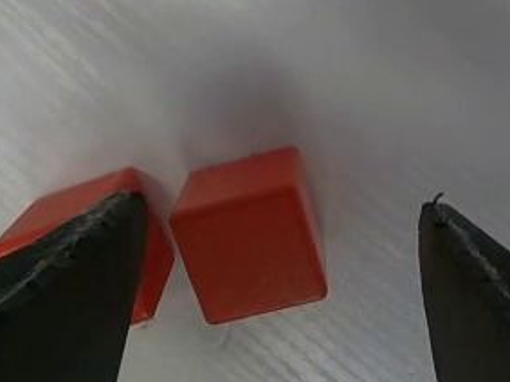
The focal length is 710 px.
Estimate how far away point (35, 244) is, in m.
0.113
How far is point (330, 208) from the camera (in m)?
0.189
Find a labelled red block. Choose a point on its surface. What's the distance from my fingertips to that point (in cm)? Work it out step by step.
Where the fingertips would meet: at (277, 214), depth ≈ 14.9 cm
Labelled red block: at (244, 227), depth ≈ 15.7 cm
Forward = object depth - fingertip depth = 15.7 - 14.9 = 0.8 cm
Right of the fingertips ≈ -0.8 cm
Down from the fingertips ≈ 0.4 cm
Total distance = √(forward² + right² + down²) = √(0.8² + (-0.8)² + 0.4²) = 1.2 cm
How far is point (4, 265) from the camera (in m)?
0.102
